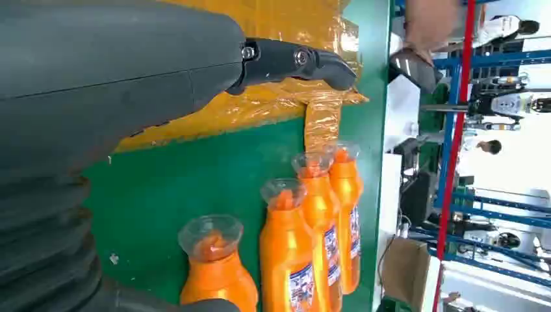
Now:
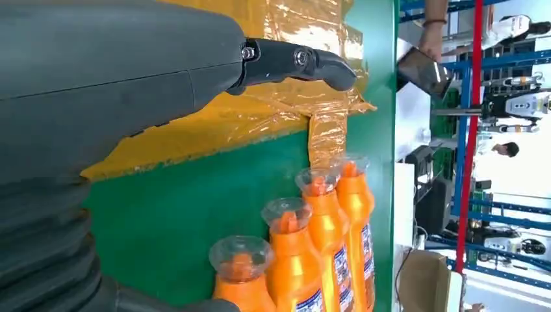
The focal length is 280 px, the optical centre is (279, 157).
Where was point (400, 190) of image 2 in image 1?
[387, 180]
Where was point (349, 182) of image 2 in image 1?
[341, 167]
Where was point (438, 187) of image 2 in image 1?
[423, 178]
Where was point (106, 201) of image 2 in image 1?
[125, 171]
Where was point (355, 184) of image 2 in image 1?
[347, 169]
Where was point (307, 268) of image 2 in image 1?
[300, 242]
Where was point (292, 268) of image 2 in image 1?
[286, 241]
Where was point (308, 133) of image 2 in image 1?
[305, 120]
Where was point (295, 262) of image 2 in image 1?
[289, 236]
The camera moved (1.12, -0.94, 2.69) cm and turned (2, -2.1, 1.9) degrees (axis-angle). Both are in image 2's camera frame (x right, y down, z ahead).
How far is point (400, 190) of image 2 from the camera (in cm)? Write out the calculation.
In image 1: (387, 180)
Lens distortion: small
Without the rotation = (387, 180) rotated by (-2, 2.1, -1.9) degrees = (400, 186)
Parallax in y = 186 - 190 = -4 px, too small to triangulate
Depth ≈ 77.1 cm
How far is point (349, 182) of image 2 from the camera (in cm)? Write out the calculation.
In image 1: (341, 167)
Lens distortion: small
Without the rotation = (341, 167) rotated by (-2, 2.1, -1.9) degrees = (352, 175)
Parallax in y = 175 - 182 = -7 px, too small to triangulate
Depth ≈ 42.8 cm
